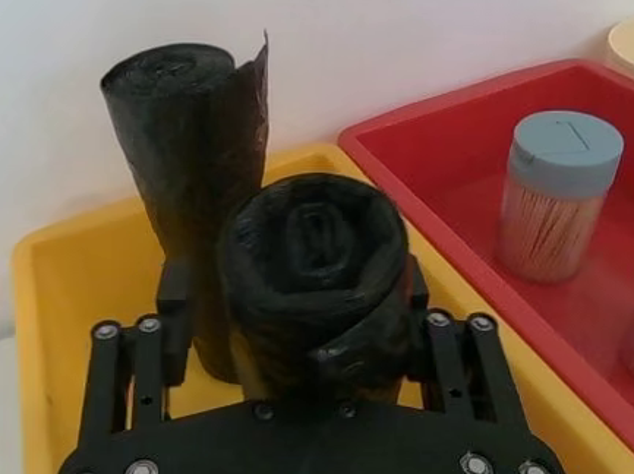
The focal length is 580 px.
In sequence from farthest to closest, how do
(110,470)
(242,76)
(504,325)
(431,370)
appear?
(504,325)
(242,76)
(431,370)
(110,470)

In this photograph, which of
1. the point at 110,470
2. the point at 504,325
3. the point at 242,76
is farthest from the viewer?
the point at 504,325

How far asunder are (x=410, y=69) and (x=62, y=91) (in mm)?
200

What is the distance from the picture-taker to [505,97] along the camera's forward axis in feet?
1.196

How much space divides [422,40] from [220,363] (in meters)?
0.218

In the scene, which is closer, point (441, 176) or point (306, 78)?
point (306, 78)

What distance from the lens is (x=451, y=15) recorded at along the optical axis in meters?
0.341

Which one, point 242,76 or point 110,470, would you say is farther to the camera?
point 242,76

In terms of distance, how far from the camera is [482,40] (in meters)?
0.361

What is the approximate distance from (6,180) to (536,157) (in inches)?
10.42

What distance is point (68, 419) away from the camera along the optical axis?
234mm

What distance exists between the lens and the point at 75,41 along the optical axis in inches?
10.32

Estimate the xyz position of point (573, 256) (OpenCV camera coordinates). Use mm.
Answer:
(135, 10, 316)

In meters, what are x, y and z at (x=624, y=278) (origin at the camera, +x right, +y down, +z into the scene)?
(0.168, 0.023, 0.327)

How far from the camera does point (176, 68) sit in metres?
0.199

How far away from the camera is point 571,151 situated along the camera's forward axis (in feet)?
0.922

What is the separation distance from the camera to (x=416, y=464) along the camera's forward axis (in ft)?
0.338

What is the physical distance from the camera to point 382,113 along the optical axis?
0.362m

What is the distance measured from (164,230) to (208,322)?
0.175 ft

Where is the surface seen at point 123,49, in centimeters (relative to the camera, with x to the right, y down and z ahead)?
(-9.4, -9.2, 27.3)

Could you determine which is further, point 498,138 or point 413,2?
point 498,138

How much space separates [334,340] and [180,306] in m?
0.051

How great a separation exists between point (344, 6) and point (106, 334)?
23.4cm
